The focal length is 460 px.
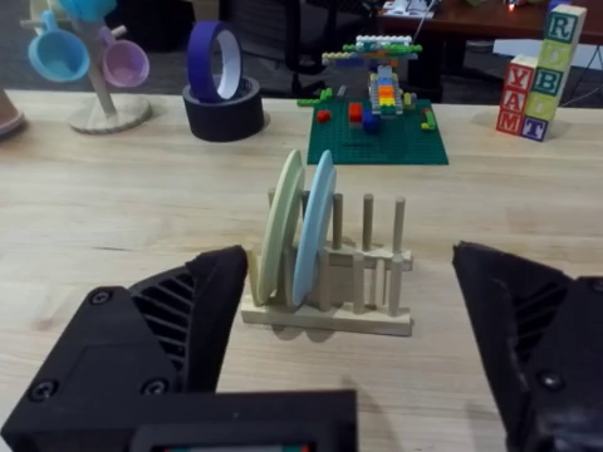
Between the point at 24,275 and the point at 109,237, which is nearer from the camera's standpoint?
the point at 24,275

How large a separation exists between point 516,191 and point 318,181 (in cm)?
27.1

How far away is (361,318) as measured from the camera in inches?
13.16

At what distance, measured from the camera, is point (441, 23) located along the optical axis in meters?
1.208

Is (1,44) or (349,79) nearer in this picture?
(349,79)

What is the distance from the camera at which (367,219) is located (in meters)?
0.351

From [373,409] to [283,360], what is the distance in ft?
0.236

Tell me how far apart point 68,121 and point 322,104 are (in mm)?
323

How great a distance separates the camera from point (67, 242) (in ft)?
1.450

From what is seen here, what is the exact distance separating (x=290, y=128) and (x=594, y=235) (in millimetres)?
364

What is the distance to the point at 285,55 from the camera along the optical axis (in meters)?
1.862

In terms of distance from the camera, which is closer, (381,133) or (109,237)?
(109,237)

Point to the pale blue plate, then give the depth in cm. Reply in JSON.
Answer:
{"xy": [313, 229], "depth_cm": 28.5}

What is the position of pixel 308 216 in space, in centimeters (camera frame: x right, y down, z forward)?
(0.5, -0.6, 28.1)

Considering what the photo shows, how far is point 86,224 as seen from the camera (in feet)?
1.514

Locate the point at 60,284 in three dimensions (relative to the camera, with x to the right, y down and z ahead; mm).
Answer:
(-198, 48, 403)

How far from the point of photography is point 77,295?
39.1 cm

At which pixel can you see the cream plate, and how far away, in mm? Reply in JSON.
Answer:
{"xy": [280, 226], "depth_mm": 294}

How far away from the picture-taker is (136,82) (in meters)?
0.623
